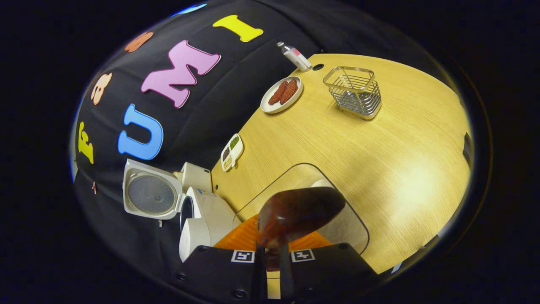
does the camera sit more than 8cm from point (361, 194)
yes
How far off is point (218, 175) from whoever took this picture? Use cm. No need to be exact. Leave out the unit.
63
What is the depth value of point (276, 149)? Use cm. No need to be exact. Leave out the unit.
40
I'm trying to figure out if point (246, 89) or point (336, 178) is closer to the camera. Which?
point (336, 178)
Answer this for the image: point (286, 96) closer to the camera than point (320, 179)?
no
What's the 3D distance point (286, 96) to point (218, 175)? Use cm. No need to be exact. Leave out the unit.
51
